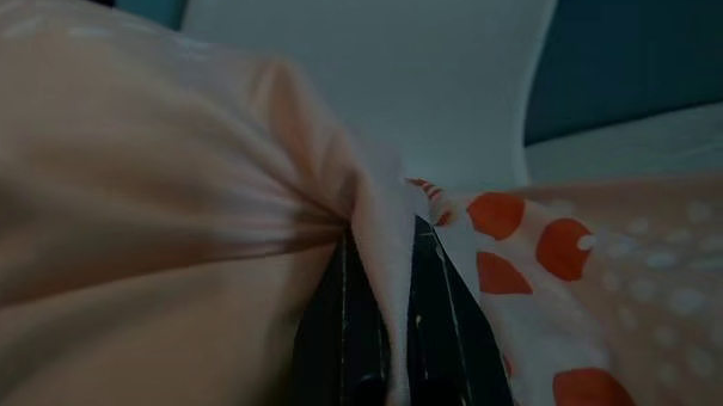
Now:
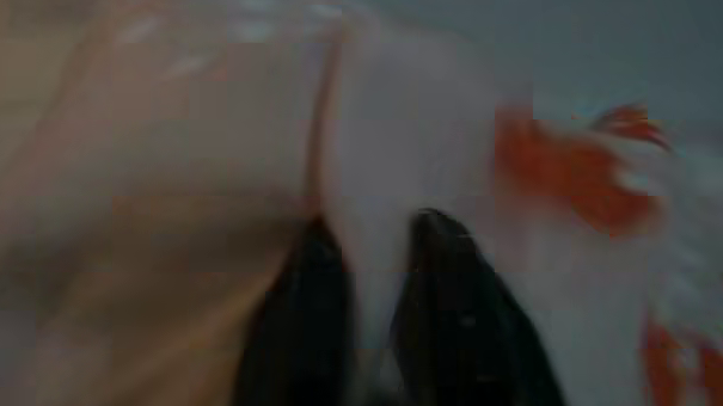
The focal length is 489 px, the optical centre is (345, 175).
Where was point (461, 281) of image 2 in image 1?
on the gripper
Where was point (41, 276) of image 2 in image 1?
out of view
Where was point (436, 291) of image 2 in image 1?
on the gripper
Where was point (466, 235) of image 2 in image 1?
on the gripper
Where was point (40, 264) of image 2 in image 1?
out of view
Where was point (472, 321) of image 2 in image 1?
on the gripper
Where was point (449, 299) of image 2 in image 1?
on the gripper
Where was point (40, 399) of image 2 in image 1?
out of view
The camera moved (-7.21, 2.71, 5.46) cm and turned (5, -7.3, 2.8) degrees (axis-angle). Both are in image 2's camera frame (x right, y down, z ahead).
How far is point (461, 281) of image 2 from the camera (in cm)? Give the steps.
Match in image 1: it moves with the camera, so can't triangulate
Depth: about 7.9 cm
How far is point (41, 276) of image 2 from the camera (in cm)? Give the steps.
Match in image 1: out of view, so can't triangulate
Depth: about 10.4 cm
